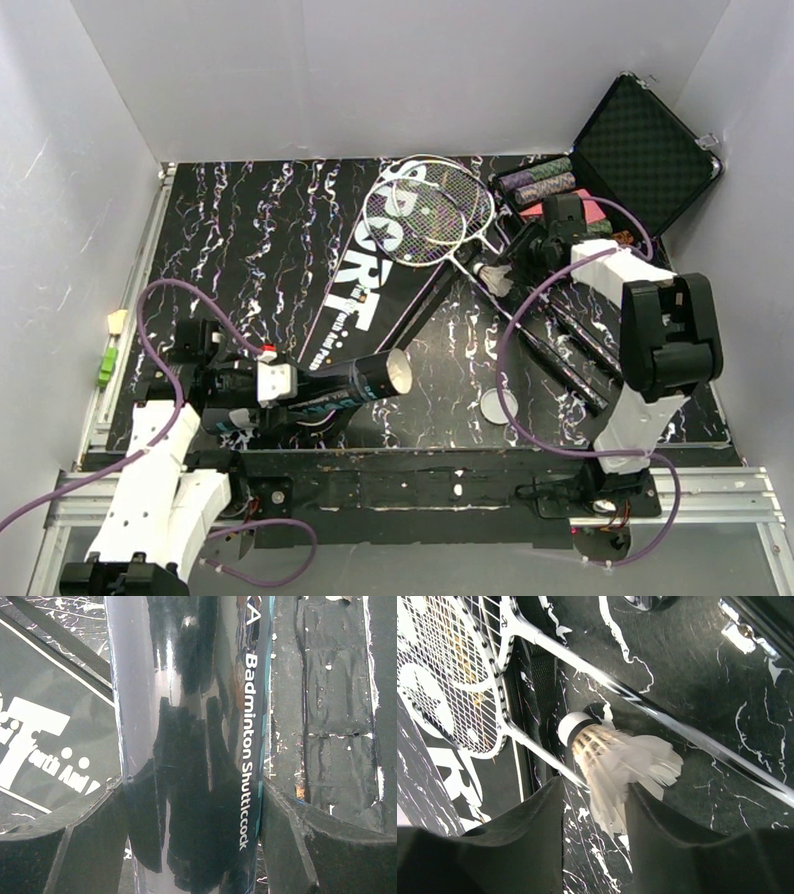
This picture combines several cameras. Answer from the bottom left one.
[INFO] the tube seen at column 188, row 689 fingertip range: 7.0 cm.
